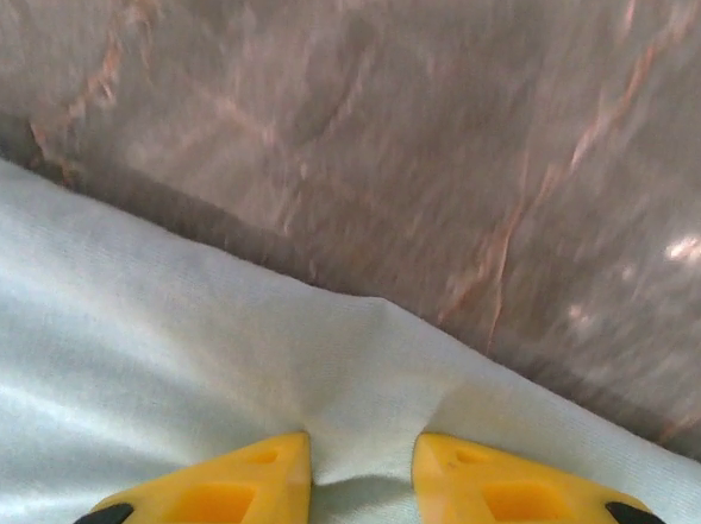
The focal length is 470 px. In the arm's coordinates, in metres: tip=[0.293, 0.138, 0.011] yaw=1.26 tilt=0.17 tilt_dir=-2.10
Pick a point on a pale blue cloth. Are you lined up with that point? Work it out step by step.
Pale blue cloth: pixel (143, 354)
Spot straight below the gripper: (368, 454)
Gap right in the picture ≈ -0.039 m
Gap up in the picture ≈ 0.024 m
Picture right, in the arm's axes = (cos(yaw), sin(yaw)) = (cos(1.26), sin(1.26)) = (0.306, 0.952)
Picture up, in the arm's axes = (-sin(yaw), cos(yaw)) = (-0.952, 0.306)
Move = gap right * picture right + gap up * picture up = -0.039 * (0.306, 0.952) + 0.024 * (-0.952, 0.306) = (-0.035, -0.030) m
New position = tip + move = (0.293, 0.138) + (-0.035, -0.030) = (0.258, 0.108) m
Distance to move = sqrt((-0.035)^2 + (-0.030)^2) = 0.046 m
Lined up (within 0.02 m)? 0.046 >= 0.02, so no
